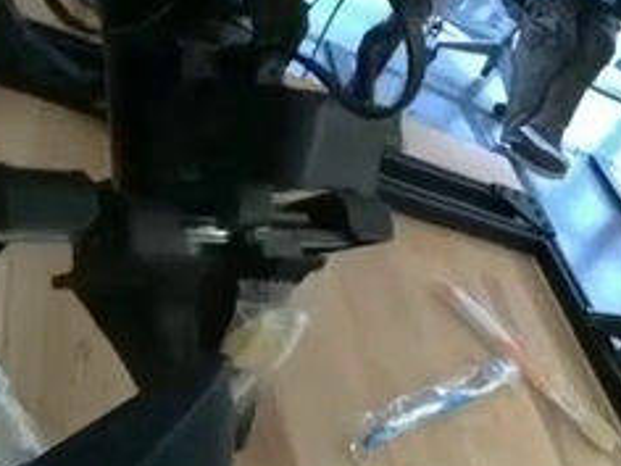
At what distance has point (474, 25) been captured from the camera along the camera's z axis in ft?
12.035

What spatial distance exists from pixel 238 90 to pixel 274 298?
7.9 centimetres

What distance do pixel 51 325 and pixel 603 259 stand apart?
2909 mm

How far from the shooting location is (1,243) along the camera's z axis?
251 millimetres

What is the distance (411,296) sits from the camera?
67.8cm

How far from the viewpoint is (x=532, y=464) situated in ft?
1.948

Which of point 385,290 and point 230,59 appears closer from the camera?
point 230,59

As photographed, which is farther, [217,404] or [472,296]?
[472,296]

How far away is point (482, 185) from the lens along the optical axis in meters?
0.862

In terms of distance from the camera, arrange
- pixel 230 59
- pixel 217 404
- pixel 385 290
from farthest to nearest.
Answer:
1. pixel 385 290
2. pixel 230 59
3. pixel 217 404

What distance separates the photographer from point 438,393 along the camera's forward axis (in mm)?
600

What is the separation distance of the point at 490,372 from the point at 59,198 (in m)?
0.462

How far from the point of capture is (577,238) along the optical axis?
3.138m

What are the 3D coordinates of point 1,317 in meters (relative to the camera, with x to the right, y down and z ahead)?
(-0.165, 0.045, 0.472)

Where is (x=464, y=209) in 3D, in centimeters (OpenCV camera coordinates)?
(15.0, -2.3, 81.1)

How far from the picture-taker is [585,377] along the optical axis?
71.5 cm

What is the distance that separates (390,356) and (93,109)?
286mm

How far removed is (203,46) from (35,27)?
1.365 feet

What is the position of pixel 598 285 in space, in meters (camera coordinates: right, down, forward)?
(1.020, 0.185, 2.928)

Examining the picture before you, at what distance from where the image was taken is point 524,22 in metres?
3.230

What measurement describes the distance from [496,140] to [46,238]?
3.228 m

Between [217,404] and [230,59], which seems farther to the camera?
[230,59]

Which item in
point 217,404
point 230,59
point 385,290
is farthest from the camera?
point 385,290
